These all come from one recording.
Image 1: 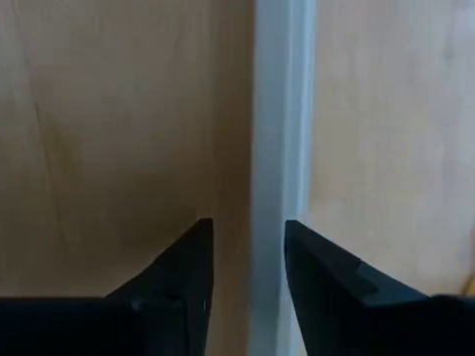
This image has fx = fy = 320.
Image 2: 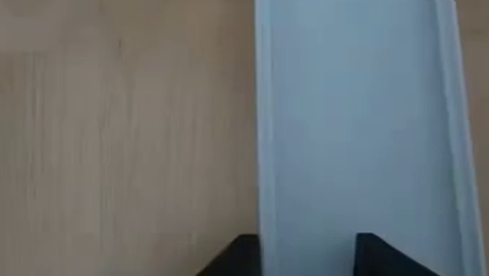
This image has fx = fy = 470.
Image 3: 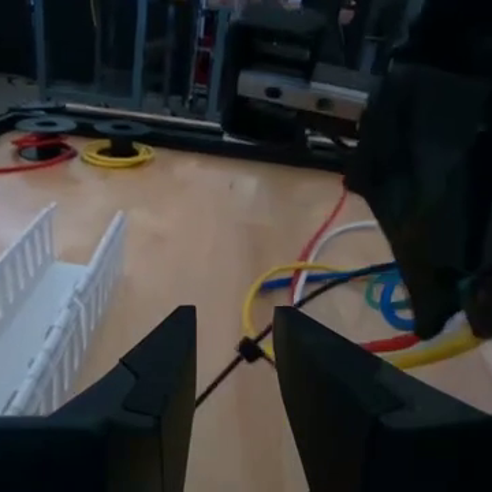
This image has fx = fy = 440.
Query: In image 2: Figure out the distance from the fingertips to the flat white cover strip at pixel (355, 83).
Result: about 4.3cm
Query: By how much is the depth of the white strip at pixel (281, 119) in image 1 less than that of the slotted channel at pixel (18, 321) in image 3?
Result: 12.5cm
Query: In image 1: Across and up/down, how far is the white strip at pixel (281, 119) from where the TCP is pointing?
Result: 1.6cm right, 3.3cm up
